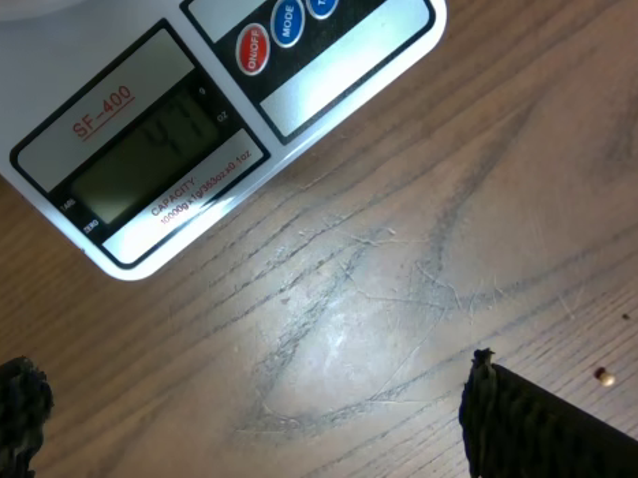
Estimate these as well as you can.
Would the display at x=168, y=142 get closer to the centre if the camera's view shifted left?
yes
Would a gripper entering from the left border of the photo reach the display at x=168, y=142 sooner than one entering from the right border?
yes
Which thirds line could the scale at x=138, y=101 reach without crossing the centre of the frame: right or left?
left
